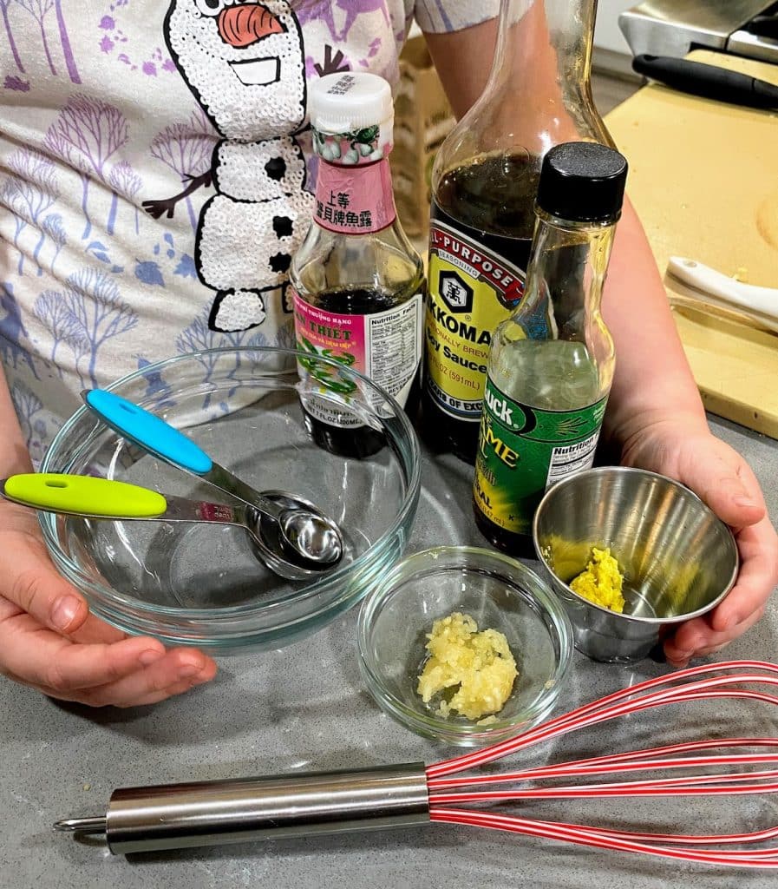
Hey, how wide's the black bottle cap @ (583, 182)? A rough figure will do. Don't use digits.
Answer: three centimetres
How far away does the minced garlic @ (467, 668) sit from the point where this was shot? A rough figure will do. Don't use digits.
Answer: forty-nine centimetres
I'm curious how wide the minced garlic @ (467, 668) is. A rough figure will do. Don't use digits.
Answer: four centimetres
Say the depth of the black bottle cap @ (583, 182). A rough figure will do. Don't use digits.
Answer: forty-three centimetres
